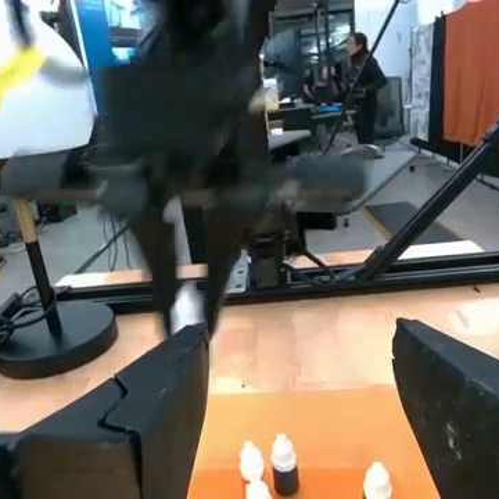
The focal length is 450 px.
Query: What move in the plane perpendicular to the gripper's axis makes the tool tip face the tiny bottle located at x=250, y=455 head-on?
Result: 1.5 centimetres left and 20.4 centimetres down, roughly.
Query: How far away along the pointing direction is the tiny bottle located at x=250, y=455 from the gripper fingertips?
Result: About 17.0 centimetres along the axis.
